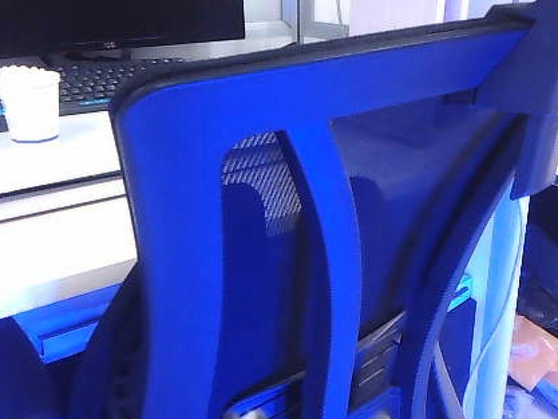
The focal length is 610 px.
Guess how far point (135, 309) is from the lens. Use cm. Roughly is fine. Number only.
51
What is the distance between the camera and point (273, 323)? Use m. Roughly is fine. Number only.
0.49
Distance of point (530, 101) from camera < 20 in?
Yep.
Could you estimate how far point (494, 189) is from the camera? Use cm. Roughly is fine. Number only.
51
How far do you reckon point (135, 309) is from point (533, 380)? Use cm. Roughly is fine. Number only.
104
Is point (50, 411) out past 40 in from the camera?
Nope.
